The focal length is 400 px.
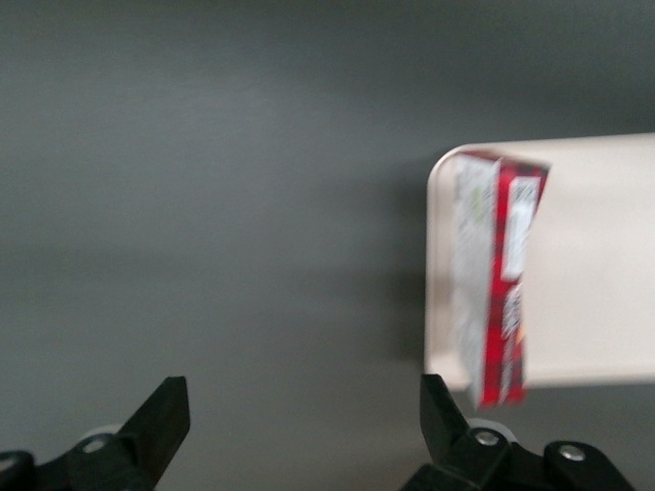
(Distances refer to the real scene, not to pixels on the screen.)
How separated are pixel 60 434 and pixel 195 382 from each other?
19.1 cm

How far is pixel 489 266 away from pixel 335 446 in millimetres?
313

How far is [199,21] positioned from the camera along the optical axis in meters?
0.356

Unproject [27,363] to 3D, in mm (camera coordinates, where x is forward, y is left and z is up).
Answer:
(459, 352, -131)

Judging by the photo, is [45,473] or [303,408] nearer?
[45,473]

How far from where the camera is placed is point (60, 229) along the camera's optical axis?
1.351ft

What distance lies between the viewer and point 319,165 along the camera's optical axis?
0.391 meters

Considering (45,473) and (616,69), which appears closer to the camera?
(45,473)

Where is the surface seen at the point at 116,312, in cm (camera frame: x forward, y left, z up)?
(43.9, 23.8, -6.9)

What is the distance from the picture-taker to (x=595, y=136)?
0.380m

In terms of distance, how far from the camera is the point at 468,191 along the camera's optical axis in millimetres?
356

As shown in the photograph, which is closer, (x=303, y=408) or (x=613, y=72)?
(x=613, y=72)

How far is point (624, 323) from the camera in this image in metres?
0.433

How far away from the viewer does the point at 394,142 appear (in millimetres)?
384

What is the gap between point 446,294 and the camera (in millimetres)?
427

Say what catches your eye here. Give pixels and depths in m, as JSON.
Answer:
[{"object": "tray", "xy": [595, 267], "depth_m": 0.416}, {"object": "box", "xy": [501, 286], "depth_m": 0.307}]

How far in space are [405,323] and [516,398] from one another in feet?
0.433

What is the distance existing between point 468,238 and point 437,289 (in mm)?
82
